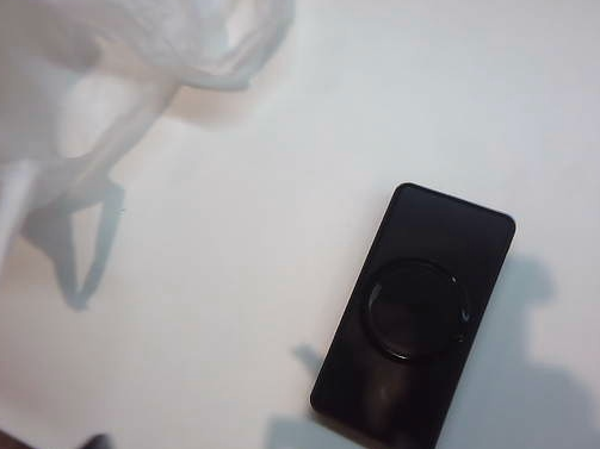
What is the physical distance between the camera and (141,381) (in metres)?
0.34

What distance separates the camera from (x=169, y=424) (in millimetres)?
326

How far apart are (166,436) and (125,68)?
25.3 cm

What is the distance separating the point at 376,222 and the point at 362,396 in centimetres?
10.2

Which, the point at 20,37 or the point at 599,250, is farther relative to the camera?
the point at 20,37

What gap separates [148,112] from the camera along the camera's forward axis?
15.17 inches

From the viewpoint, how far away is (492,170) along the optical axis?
1.052 ft

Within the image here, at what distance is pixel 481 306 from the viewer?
28.7 centimetres

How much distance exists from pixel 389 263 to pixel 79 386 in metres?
0.21

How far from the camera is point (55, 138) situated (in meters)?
0.39

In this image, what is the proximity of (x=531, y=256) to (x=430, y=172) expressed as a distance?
7.5cm

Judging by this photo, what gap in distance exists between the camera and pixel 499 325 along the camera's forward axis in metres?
0.30

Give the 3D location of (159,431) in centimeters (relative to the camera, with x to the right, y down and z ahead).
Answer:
(-8.5, 12.5, 32.6)

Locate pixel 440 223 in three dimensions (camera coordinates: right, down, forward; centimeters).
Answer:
(7.9, -0.1, 30.3)

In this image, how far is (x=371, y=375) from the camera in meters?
0.29

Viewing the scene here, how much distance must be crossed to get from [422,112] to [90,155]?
22.7 cm

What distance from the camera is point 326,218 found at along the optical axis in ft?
1.10

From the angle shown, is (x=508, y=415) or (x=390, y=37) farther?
(x=390, y=37)

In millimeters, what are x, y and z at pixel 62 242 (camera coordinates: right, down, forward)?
(-163, 12, 375)

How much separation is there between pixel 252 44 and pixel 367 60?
8.2 cm
